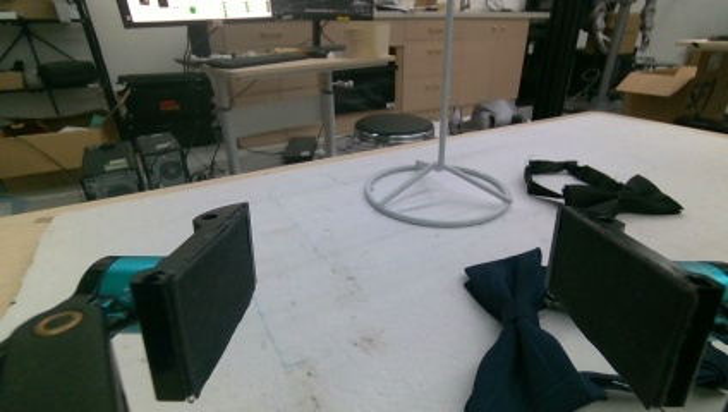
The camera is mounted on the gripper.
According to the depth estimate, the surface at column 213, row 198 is 35.9 centimetres from the camera.
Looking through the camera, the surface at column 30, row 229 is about 32.7 centimetres away.
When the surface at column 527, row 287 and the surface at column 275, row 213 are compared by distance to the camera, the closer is the surface at column 527, row 287.
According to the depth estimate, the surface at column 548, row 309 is 21.6 centimetres from the camera.
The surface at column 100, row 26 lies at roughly 239.3 centimetres from the camera.
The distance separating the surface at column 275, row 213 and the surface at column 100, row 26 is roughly 287.7 centimetres.
